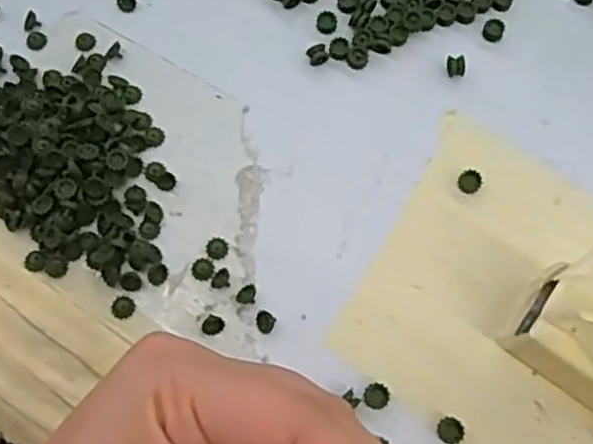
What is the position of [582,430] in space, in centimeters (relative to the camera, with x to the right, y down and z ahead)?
(10.0, 7.2, 26.1)

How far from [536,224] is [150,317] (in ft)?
0.491

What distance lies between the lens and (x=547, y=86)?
295 mm

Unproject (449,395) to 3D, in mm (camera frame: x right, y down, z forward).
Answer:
(54, 61, 262)

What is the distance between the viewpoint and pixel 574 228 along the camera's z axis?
0.913 feet

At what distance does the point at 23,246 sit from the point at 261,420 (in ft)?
0.472

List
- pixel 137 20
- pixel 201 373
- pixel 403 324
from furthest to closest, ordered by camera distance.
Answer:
pixel 137 20
pixel 403 324
pixel 201 373

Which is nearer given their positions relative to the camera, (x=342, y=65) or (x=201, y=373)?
(x=201, y=373)

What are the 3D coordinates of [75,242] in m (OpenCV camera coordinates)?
(-0.082, 0.008, 0.268)

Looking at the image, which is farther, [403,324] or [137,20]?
[137,20]

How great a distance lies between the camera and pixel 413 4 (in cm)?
29.7

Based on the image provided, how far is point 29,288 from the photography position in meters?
0.262

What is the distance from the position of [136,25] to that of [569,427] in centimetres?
22.8

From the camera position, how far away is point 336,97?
290 millimetres

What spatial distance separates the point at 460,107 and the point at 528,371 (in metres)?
0.104

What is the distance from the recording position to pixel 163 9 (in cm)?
30.0

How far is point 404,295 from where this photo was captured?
0.271m

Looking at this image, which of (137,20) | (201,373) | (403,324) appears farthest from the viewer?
(137,20)

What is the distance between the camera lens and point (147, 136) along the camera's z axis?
28.2 centimetres

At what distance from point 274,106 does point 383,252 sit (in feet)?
0.239

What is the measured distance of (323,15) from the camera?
11.61 inches

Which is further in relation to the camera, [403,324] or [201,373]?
[403,324]

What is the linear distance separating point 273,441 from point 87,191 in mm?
136
